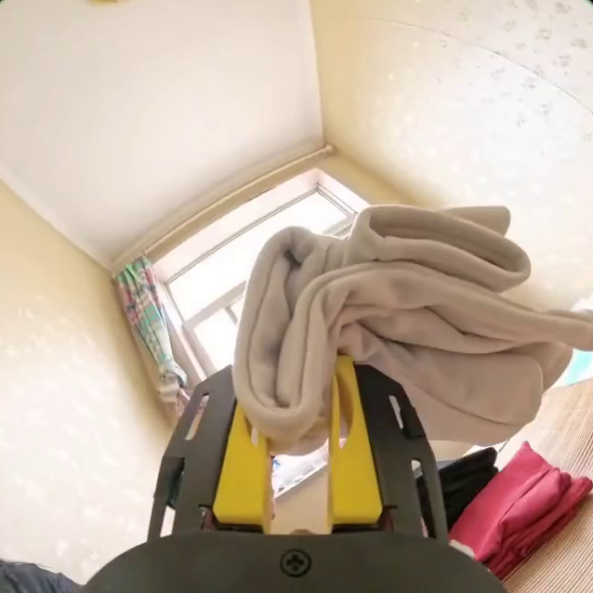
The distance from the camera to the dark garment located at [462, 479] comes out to 0.56m.
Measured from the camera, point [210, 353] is 1.98m away.
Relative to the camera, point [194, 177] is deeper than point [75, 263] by 0.65m.
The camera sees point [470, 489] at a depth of 0.54m.
